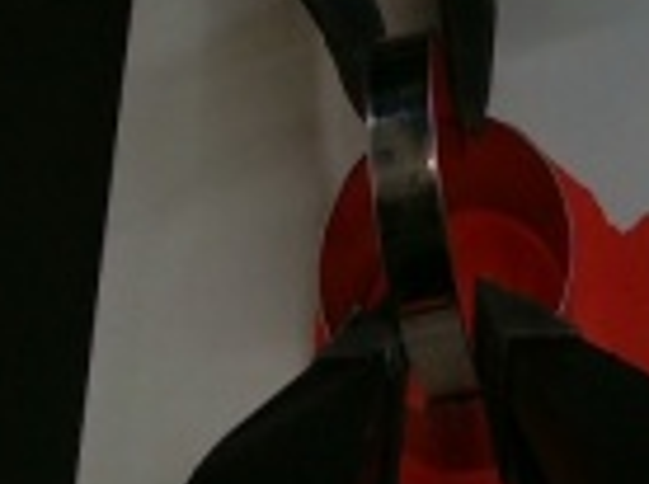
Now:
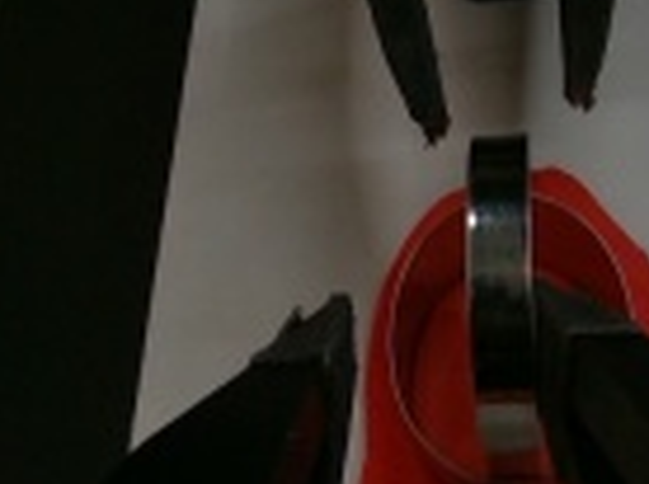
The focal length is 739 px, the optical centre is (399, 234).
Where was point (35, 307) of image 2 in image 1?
out of view
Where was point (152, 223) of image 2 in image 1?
[97, 234]
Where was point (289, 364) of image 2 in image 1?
on the gripper
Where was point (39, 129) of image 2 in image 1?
out of view
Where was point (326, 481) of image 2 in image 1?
on the gripper
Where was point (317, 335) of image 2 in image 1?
on the gripper
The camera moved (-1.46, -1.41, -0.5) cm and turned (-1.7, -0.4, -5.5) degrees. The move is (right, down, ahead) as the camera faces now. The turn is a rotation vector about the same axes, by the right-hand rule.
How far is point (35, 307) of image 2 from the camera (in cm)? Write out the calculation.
Same point in image 1: out of view, so can't triangulate
Estimated depth ≈ 25.2 cm
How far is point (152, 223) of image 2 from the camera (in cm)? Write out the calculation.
Same point in image 1: (97, 234)
Lens distortion: small
Corrected for the turn = (97, 234) rotated by (1.7, 0.4, 5.5) degrees = (105, 183)
Disparity in x = 105 - 152 = -47 px
Pixels from centre = 105 - 399 = -294 px
Depth = (focal length * move right - pixels from centre * move ahead) / disparity = (739 * (-1.46) - (-294) * (-0.5)) / (-47) = (-1078.94 - 147) / (-47) = -1225.94 / (-47) = 26.1 cm
